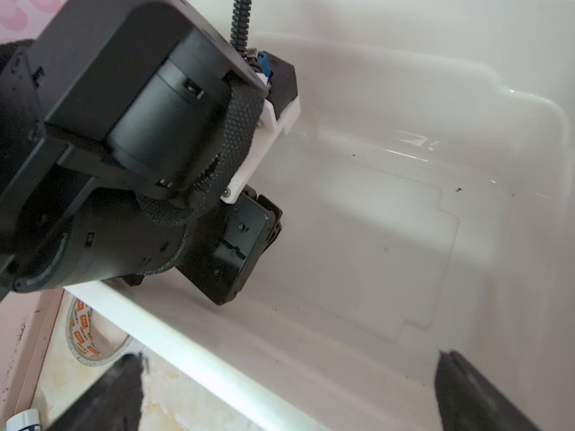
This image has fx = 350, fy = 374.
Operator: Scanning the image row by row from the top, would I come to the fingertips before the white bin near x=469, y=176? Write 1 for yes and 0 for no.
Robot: 0.
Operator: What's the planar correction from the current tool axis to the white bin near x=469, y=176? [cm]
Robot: 17.0 cm right, 5.4 cm down.
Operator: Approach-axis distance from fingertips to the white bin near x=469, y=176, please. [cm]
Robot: About 21.8 cm.
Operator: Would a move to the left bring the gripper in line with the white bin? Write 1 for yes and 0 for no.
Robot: 0
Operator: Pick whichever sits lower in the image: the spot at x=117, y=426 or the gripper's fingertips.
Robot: The spot at x=117, y=426.
